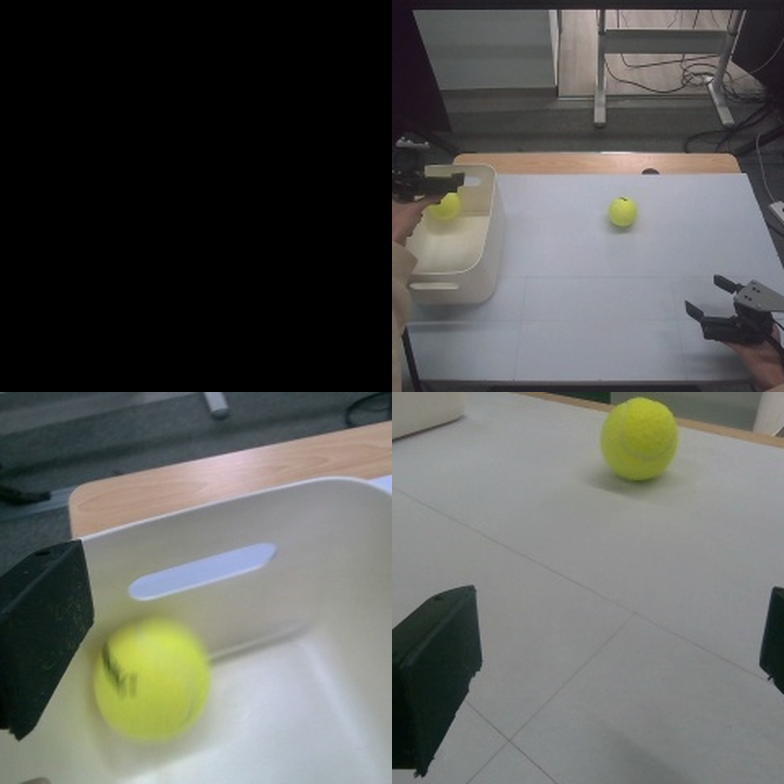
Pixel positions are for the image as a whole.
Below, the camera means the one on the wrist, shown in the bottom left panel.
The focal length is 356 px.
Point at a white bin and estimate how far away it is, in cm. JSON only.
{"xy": [337, 531], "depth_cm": 18.6}
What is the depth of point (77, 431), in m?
1.38
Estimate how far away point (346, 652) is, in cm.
24.4
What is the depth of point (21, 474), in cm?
127.2
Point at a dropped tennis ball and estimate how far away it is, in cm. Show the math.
Position in the image: (152, 678)
Endpoints: (151, 619), (151, 740)
Size in the image = 740 - 619 = 121 px
Physical size: about 7.5 cm
Distance from the camera = focal length * physical size / size in the image = 356 * 7.5 / 121 = 22.1 cm
